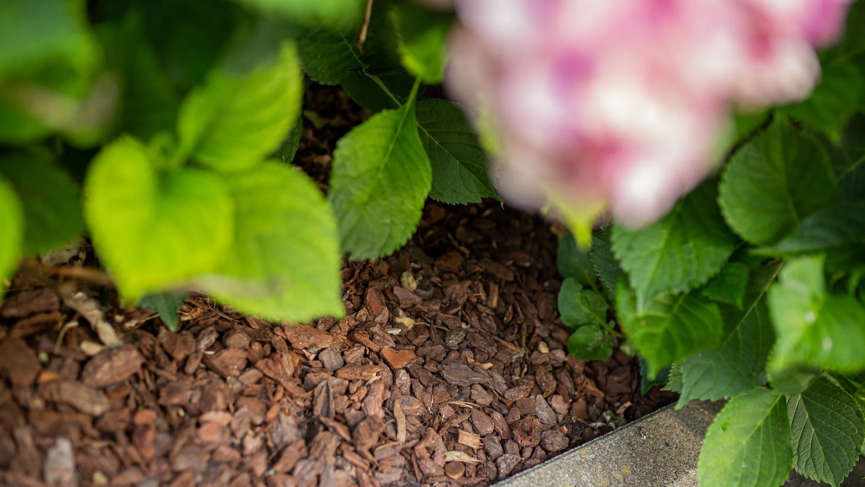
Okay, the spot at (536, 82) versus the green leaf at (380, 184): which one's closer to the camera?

spot at (536, 82)

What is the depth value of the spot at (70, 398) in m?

0.403

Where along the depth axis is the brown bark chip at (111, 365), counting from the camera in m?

0.423

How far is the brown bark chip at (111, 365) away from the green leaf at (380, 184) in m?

0.176

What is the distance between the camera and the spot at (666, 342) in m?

0.437

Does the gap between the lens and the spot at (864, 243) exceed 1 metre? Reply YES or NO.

NO

